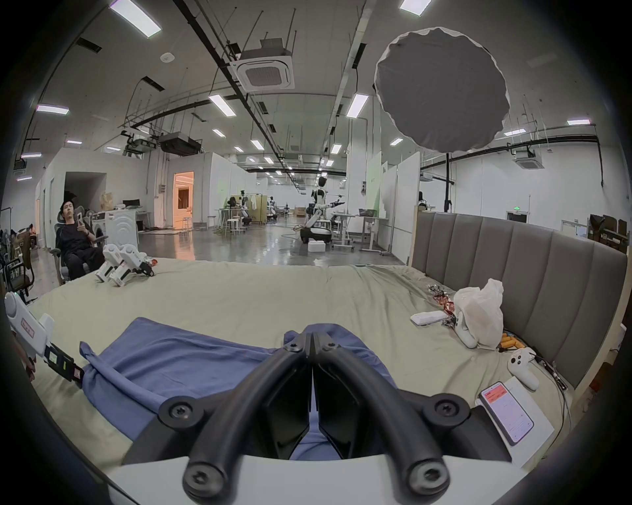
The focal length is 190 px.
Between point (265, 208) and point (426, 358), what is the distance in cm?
713.9

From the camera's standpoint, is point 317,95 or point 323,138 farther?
point 323,138

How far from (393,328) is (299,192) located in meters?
7.089

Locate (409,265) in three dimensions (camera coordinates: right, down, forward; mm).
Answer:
(590, 77, 1092)

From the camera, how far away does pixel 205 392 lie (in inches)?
9.17

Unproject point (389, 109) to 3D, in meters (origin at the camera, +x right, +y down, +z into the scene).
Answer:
(0.459, -0.896, 0.889)

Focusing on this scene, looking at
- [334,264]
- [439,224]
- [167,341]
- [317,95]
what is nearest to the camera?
[167,341]

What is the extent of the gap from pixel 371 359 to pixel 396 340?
0.394 ft

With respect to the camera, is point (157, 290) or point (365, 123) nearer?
point (157, 290)

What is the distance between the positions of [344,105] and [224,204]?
18.759 feet

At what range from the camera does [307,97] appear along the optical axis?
15.900ft

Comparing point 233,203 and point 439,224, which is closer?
point 439,224

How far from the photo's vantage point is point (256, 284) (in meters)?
0.749

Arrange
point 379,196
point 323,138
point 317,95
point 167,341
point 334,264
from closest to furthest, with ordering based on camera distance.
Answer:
point 167,341
point 334,264
point 379,196
point 317,95
point 323,138

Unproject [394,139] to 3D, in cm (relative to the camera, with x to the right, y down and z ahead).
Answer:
(299.2, -439.0, 596.1)

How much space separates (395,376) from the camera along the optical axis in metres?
0.307

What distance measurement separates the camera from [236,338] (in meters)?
0.405

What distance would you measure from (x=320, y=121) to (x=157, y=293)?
24.602 ft

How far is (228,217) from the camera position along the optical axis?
5908 millimetres

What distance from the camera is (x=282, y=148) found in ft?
23.679

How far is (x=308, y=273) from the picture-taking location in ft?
2.977

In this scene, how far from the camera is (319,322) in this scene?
20.01 inches

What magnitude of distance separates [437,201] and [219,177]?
931.6 cm
